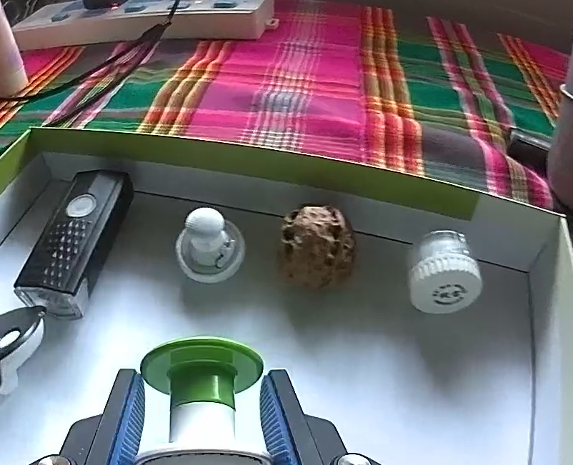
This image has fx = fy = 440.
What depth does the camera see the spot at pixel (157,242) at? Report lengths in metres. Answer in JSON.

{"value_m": 0.177}

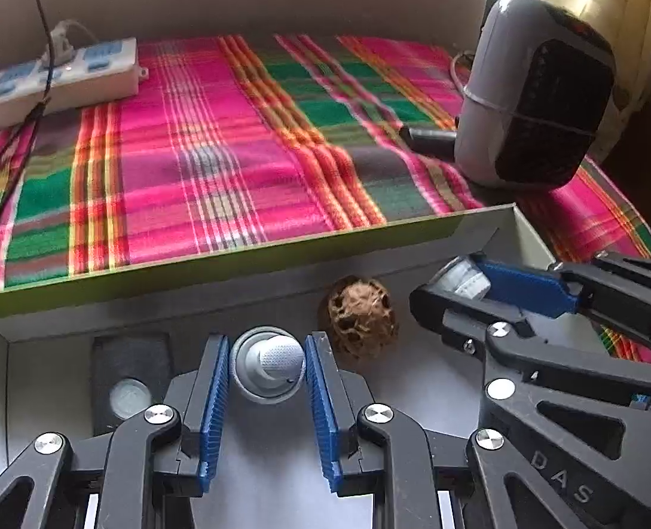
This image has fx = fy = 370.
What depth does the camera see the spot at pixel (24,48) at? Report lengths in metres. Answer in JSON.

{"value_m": 0.269}

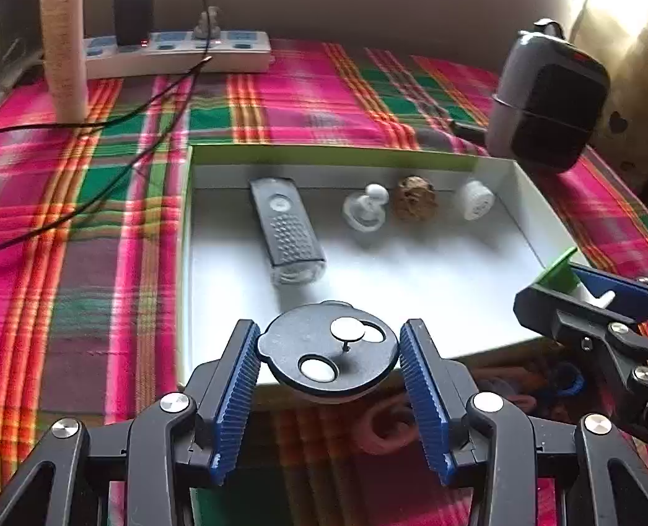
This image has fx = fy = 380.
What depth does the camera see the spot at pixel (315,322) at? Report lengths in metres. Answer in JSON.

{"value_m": 0.120}

